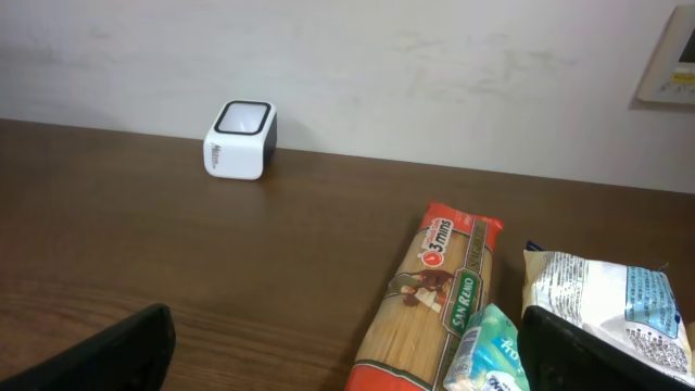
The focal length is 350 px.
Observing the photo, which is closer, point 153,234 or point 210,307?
point 210,307

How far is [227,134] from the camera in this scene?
520 millimetres

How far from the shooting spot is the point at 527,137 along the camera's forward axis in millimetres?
581

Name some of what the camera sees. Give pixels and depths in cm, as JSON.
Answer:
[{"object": "small teal packet", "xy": [490, 353], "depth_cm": 22.5}, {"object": "white-and-blue bag", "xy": [608, 299], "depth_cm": 28.6}, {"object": "orange pasta pack", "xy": [428, 299], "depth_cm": 28.7}, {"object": "white barcode scanner", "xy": [241, 138], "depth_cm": 51.7}]

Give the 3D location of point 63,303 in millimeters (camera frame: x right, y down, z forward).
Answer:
(-251, 98, 312)

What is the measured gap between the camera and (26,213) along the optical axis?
430mm

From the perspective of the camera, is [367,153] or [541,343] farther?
[367,153]

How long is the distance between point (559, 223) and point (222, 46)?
58.6 centimetres

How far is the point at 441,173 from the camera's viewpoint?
1.952 feet

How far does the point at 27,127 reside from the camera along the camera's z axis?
2.228 feet

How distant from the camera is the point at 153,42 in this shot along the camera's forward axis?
60.1cm

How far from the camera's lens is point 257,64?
23.28 inches

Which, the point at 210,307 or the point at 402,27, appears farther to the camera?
the point at 402,27

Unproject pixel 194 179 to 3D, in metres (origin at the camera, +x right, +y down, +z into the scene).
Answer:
(-0.225, -0.022, 0.529)

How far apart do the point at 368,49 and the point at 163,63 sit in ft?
1.19

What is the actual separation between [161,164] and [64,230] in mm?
190

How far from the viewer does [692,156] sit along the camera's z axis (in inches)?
22.02

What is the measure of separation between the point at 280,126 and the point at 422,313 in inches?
18.00
